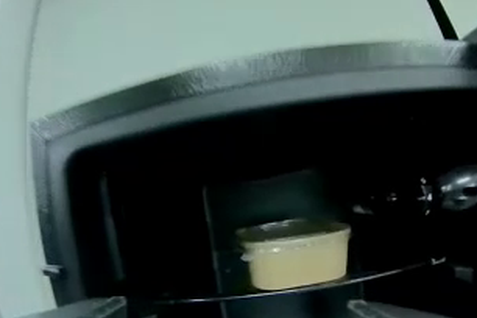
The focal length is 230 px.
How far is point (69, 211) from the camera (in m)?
0.141
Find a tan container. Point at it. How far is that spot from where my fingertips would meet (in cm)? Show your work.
Where the fingertips would meet: pixel (217, 302), depth ≈ 10.7 cm
Tan container: pixel (296, 253), depth ≈ 20.5 cm
Forward = object depth − fingertip depth = 20.5 − 10.7 = 9.8 cm
Right of the fingertips ≈ 6.6 cm
Down from the fingertips ≈ 0.3 cm
Straight-line distance = √(forward² + right² + down²) = √(9.8² + 6.6² + 0.3²) = 11.8 cm
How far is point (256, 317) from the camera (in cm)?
40.2
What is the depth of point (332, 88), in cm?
12.1
